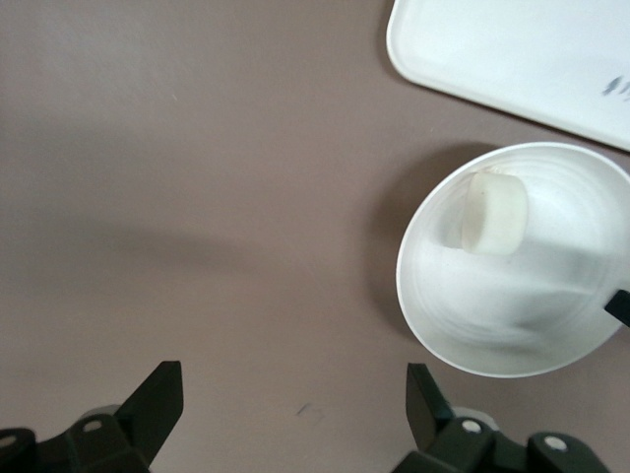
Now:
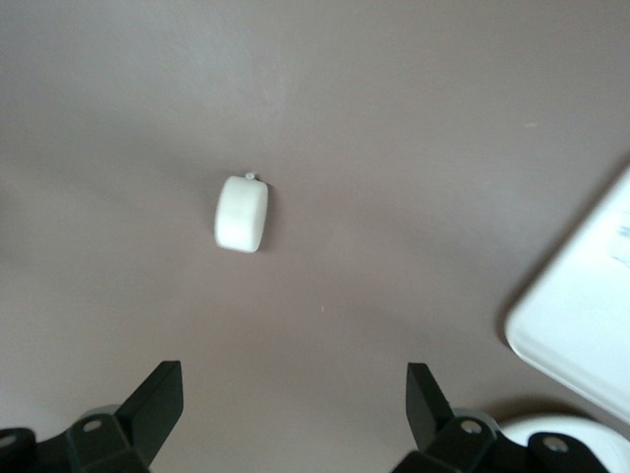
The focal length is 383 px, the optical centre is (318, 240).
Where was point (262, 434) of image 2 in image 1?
[164, 284]
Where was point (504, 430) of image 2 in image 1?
[431, 192]
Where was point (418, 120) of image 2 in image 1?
out of view
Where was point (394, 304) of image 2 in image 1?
[250, 68]
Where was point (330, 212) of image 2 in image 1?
out of view
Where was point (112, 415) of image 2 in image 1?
on the gripper
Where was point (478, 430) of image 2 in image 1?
on the gripper
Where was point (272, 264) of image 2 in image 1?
[95, 61]
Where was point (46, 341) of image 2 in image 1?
out of view
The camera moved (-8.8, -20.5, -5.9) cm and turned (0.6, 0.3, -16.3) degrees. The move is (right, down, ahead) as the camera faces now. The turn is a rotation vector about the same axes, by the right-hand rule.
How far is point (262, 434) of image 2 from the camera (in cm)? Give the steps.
Match in image 1: (164, 284)
Lens distortion: small
With the camera's turn undone = (164, 284) rotated by (-0.6, -0.3, 16.3) degrees = (155, 243)
Shift in y = 243 - 434 = -191 px
Pixels from centre = 243 - 240 = 3 px
Depth = (focal length * move down - pixels from centre * move ahead) / shift = (383 * (-20.5) - 3 * (-5.9)) / (-191) = (-7851.5 - (-17.7)) / (-191) = -7833.8 / (-191) = 41.0 cm
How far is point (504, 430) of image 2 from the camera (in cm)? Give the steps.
Match in image 1: (431, 192)
Lens distortion: small
With the camera's turn undone = (431, 192) rotated by (-0.6, -0.3, 16.3) degrees = (437, 229)
Shift in y = 229 - 430 = -201 px
Pixels from centre = 229 - 240 = -11 px
Depth = (focal length * move down - pixels from centre * move ahead) / shift = (383 * (-20.5) - (-11) * (-5.9)) / (-201) = (-7851.5 - 64.9) / (-201) = -7916.4 / (-201) = 39.4 cm
